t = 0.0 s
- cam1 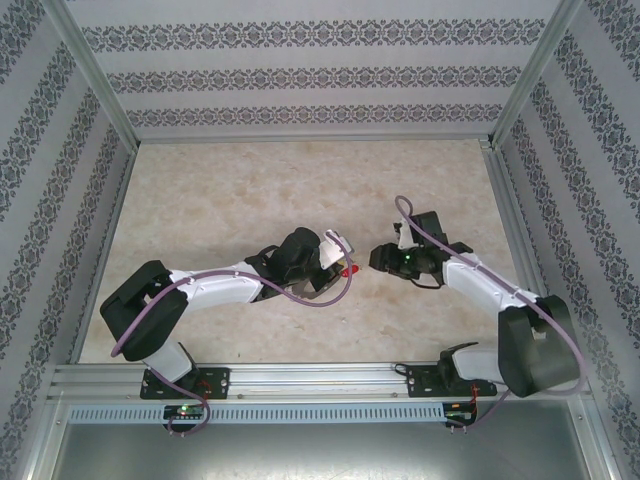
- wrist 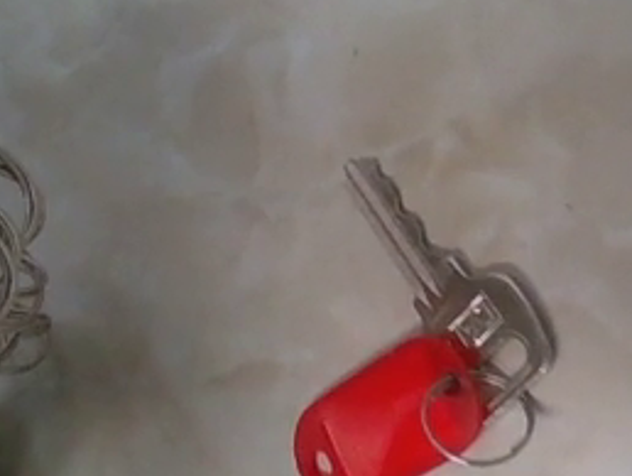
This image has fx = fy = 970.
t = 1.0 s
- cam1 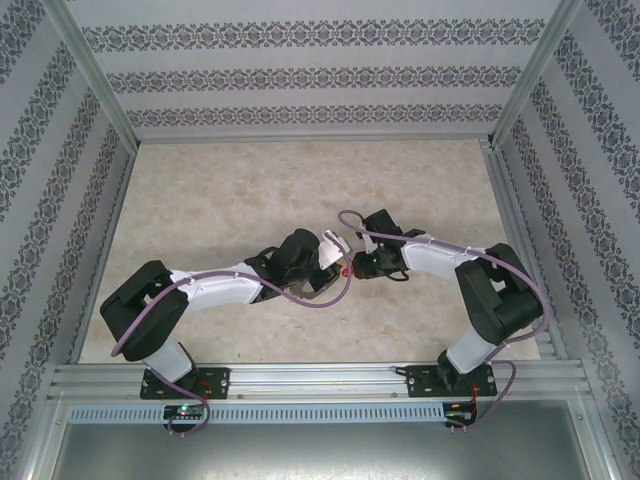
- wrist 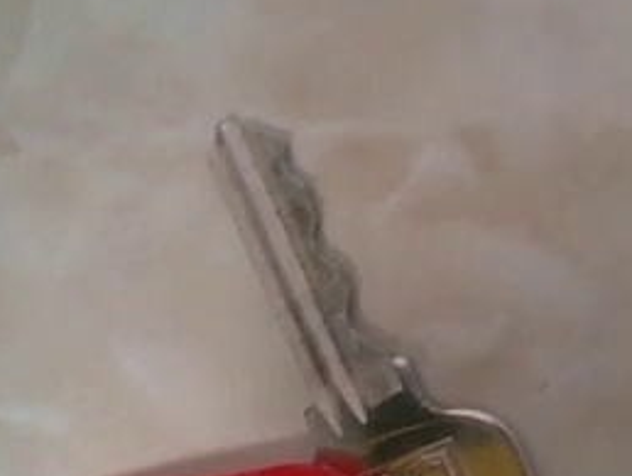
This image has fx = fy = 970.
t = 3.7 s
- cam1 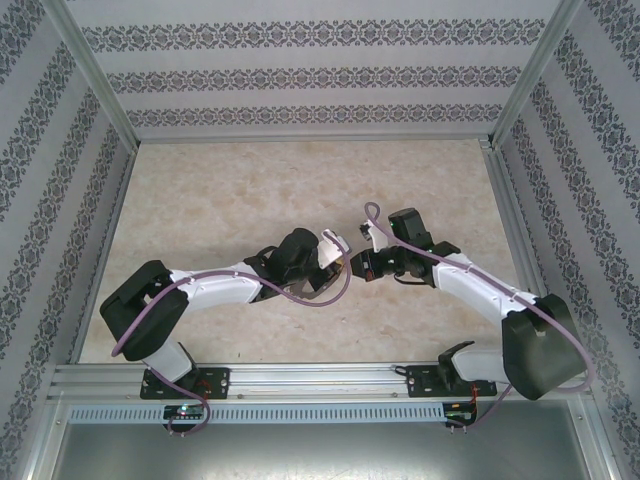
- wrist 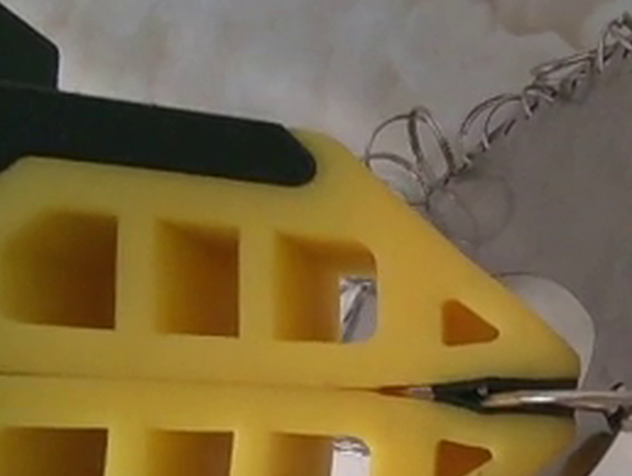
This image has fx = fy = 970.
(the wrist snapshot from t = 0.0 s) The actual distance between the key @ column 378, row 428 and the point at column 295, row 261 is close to 4.0 cm.
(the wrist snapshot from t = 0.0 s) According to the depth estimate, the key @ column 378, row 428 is 16.7 cm from the camera.
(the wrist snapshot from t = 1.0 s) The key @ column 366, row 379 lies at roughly 9.4 cm from the camera.
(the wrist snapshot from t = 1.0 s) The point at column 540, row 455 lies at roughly 8.8 cm from the camera.
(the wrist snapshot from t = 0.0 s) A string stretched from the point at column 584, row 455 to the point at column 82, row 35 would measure 15.1 cm.
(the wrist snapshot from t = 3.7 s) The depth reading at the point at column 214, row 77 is 33.8 cm.
